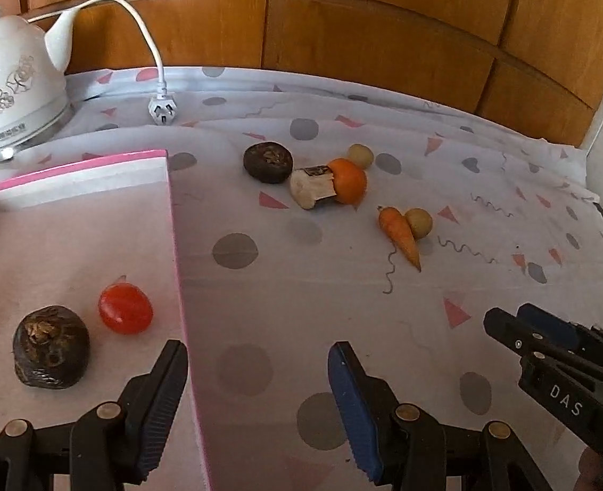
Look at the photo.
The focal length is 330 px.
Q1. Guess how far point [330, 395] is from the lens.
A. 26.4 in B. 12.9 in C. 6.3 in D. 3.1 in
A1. C

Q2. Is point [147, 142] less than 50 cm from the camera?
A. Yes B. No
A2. A

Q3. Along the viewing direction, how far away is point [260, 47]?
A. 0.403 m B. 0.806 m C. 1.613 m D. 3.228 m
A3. A

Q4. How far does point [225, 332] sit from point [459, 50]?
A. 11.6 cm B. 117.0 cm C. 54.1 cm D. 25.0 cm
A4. C

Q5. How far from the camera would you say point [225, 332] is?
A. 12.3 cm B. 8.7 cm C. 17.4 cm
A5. C

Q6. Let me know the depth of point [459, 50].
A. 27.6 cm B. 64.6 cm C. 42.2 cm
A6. C

